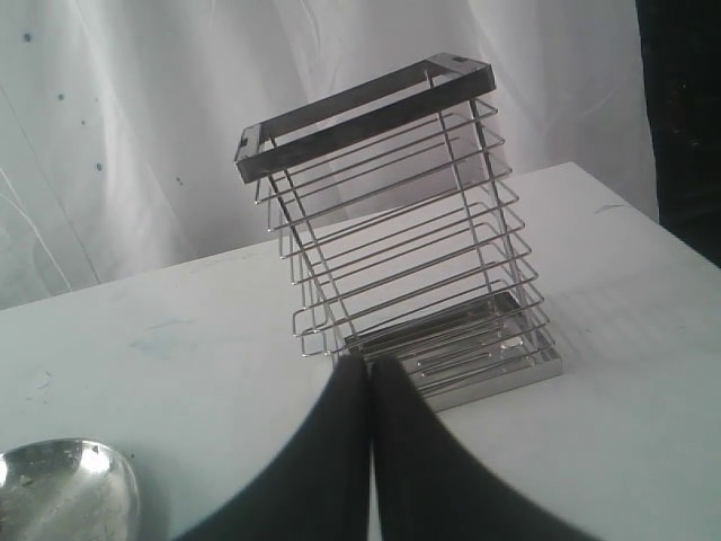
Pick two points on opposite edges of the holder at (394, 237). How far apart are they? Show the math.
Actual size ≈ 23.7 cm
Edge pixels: (353, 86), (459, 404)
Size in the image = √((459 − 353)² + (404 − 86)²) = 335 px
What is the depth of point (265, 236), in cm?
80.4
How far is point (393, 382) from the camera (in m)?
0.10
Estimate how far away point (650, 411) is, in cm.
34.5
